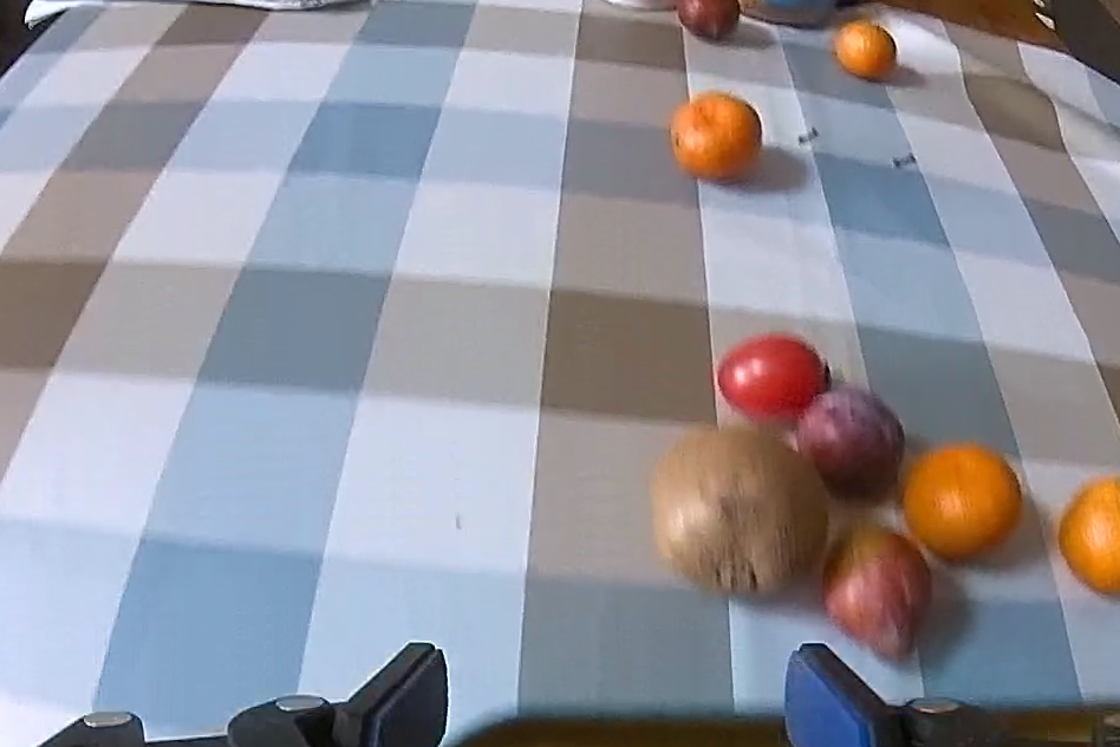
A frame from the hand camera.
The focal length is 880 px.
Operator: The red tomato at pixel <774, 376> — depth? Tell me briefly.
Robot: From the viewpoint of this photo, the red tomato at pixel <774, 376> is 29.5 centimeters away.
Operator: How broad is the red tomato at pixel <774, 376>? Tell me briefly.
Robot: The red tomato at pixel <774, 376> is approximately 3.3 centimeters in width.
